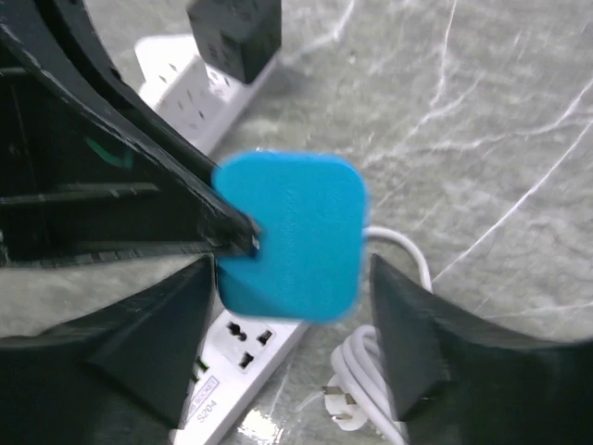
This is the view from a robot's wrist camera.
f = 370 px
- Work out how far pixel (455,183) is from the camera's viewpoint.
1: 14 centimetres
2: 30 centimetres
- 2: 30 centimetres
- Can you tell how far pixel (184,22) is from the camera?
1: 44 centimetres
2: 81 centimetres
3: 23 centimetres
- 1: 44 centimetres
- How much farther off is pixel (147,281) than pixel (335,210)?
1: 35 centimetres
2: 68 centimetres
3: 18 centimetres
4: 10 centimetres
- 3: 18 centimetres
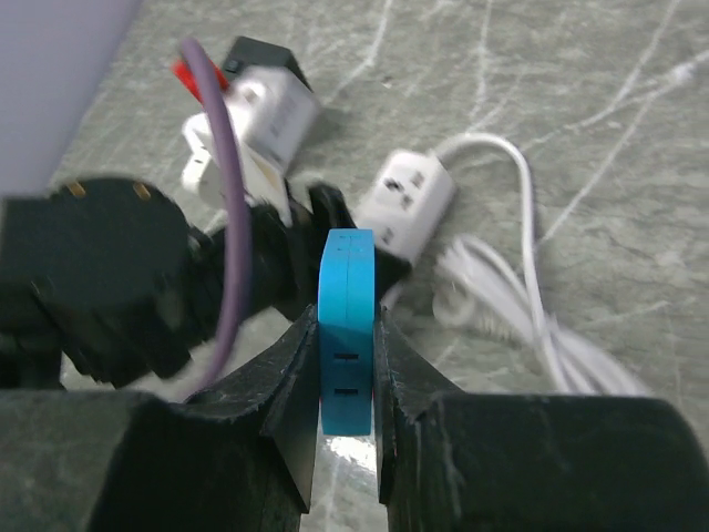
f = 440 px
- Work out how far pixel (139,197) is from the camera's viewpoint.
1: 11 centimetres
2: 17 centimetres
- 2: 17 centimetres
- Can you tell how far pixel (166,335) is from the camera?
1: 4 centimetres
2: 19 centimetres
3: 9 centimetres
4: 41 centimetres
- 2: 19 centimetres
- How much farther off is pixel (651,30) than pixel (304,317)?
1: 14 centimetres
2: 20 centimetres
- 2: 20 centimetres
